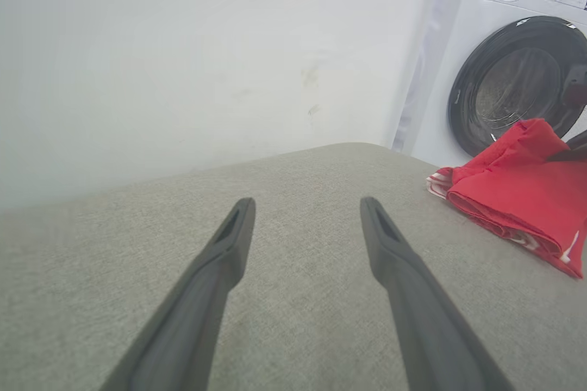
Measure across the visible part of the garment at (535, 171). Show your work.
True size ≈ 13.8 cm
Edges: (500, 235), (556, 135)
Size in pixels = √((556 - 500)² + (235 - 135)²) = 115 px
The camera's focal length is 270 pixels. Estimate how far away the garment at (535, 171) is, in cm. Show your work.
Distance from the camera = focal length · true size / size in pixels = 270 · 13.8 / 115 = 32.4 cm
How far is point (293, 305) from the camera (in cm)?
17.8
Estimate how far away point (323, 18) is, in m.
0.615
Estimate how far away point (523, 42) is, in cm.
77.0
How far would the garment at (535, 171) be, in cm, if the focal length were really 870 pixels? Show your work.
Distance from the camera = focal length · true size / size in pixels = 870 · 13.8 / 115 = 104.4 cm
